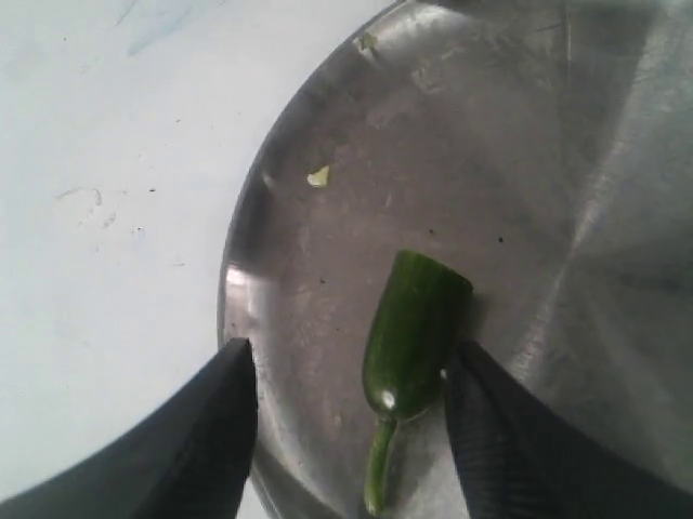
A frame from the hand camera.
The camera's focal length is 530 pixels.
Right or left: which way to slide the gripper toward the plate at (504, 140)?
right

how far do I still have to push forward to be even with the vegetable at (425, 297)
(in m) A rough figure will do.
0.05

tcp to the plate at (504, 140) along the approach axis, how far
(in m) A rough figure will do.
0.10

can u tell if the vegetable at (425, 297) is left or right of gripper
right

